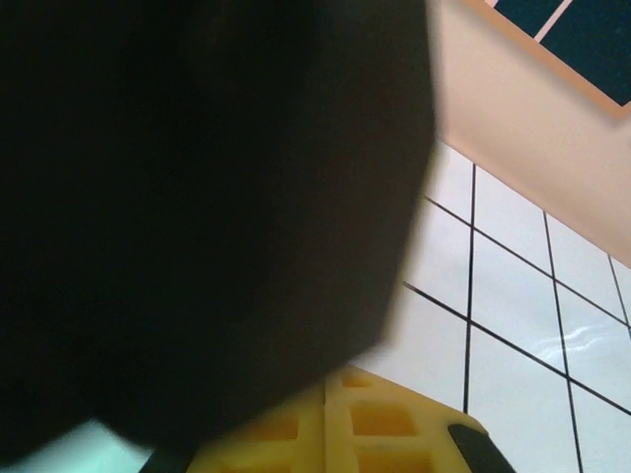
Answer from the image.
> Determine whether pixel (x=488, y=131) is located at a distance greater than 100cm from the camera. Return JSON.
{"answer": false}
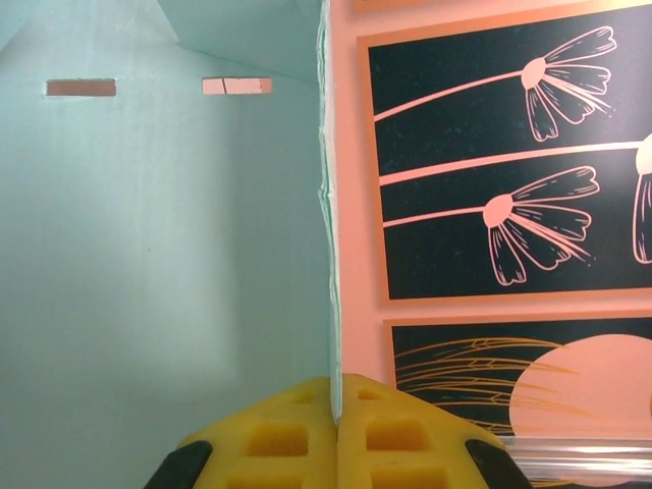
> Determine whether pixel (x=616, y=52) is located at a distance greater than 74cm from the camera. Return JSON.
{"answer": false}
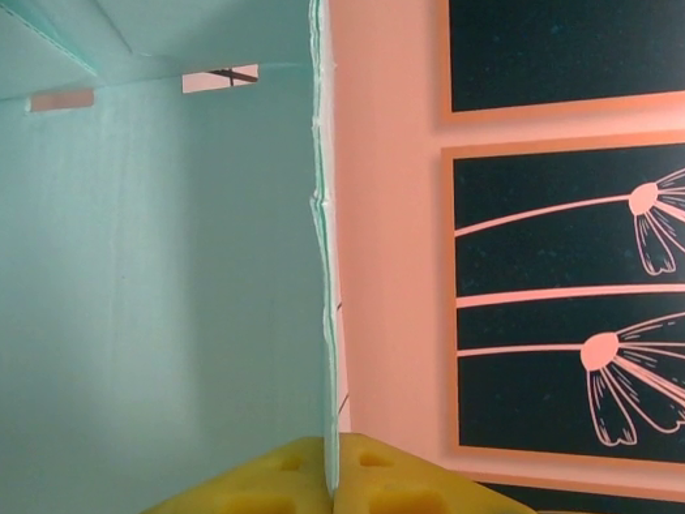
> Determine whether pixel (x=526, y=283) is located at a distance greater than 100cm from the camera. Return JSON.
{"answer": false}
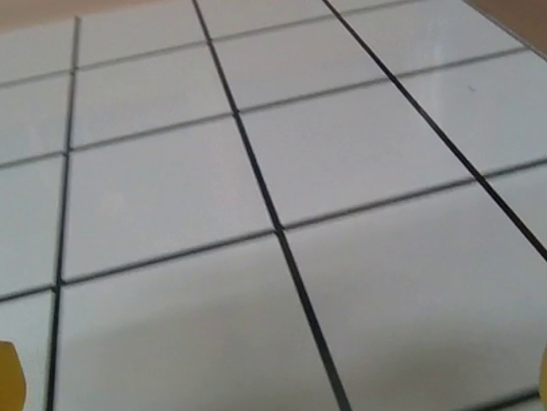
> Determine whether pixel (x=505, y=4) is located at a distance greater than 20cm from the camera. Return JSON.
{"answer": true}
